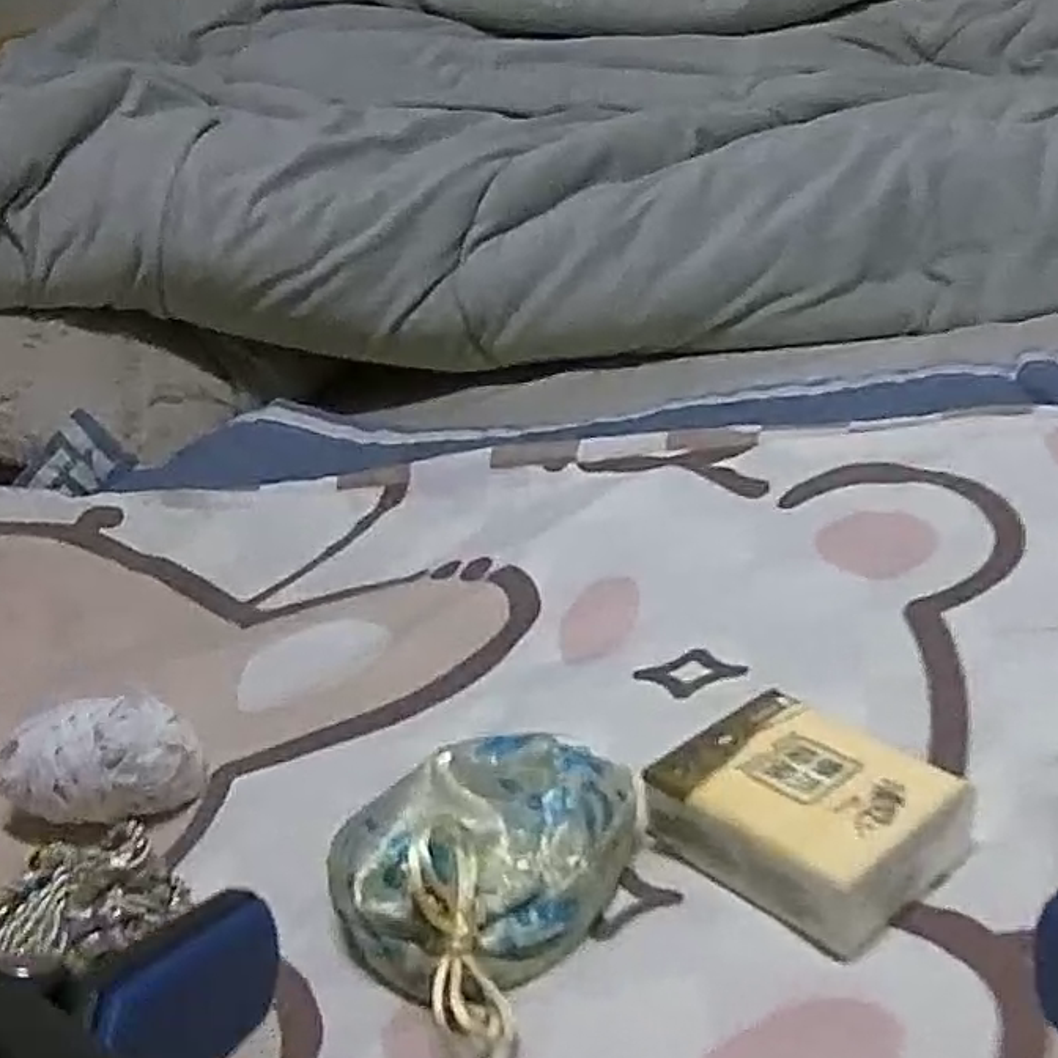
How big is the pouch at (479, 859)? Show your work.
Real span ~ 8.3 cm
Edge pixels: (393, 993), (560, 737)
Span in pixels = sqrt((560 - 393)**2 + (993 - 737)**2) = 306 px
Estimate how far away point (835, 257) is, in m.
0.642
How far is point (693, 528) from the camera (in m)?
0.456
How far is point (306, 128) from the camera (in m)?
0.673
